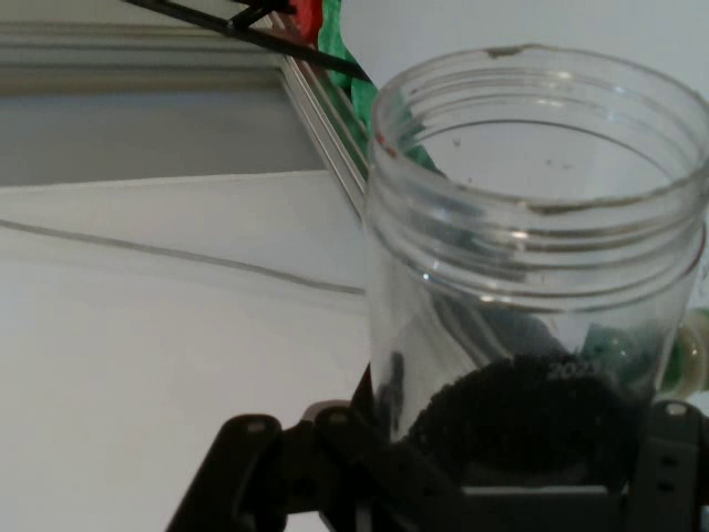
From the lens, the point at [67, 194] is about 32.3 in away.
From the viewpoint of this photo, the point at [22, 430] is 22.4 in away.
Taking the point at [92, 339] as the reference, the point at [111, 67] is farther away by 15.4 in.
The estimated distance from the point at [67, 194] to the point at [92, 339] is 9.7 in.
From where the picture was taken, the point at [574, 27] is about 16.6 in away.
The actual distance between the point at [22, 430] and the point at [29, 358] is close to 3.2 in.
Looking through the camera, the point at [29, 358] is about 24.7 in away.
